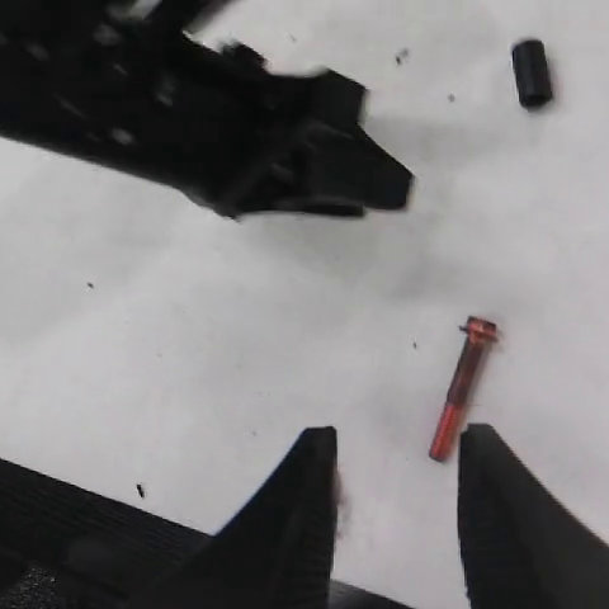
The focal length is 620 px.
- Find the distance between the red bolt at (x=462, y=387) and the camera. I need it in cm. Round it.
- 30 cm
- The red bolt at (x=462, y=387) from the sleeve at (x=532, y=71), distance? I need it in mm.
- 161 mm
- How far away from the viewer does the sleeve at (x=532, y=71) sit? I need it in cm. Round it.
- 31 cm
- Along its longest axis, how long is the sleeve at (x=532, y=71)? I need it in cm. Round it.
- 3 cm
